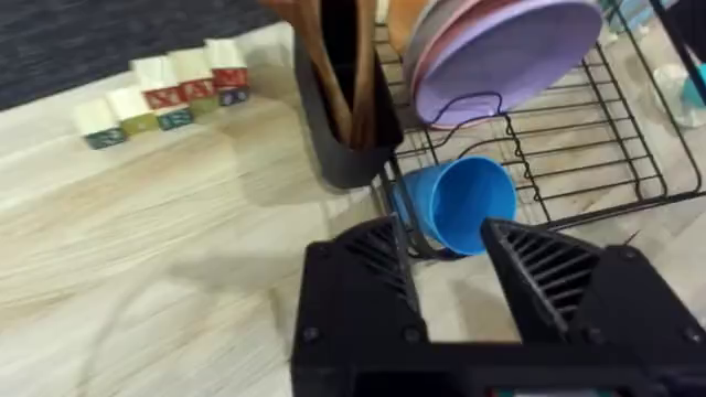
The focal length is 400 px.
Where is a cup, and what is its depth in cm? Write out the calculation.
Position in the image: (461, 189)
Opposite edges: (420, 221), (514, 190)
Size in pixels = sqrt((514 - 420)^2 + (221 - 190)^2) = 99 px
Real size ≈ 8.1 cm
Depth = focal length * real size / size in pixels = 400 * 8.1 / 99 = 32.7 cm
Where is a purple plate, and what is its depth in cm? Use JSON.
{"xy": [519, 50], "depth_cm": 39.3}
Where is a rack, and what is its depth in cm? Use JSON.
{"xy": [575, 147], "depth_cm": 50.3}
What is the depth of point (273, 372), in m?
0.343
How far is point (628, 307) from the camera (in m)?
0.120
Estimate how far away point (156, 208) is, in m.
0.363
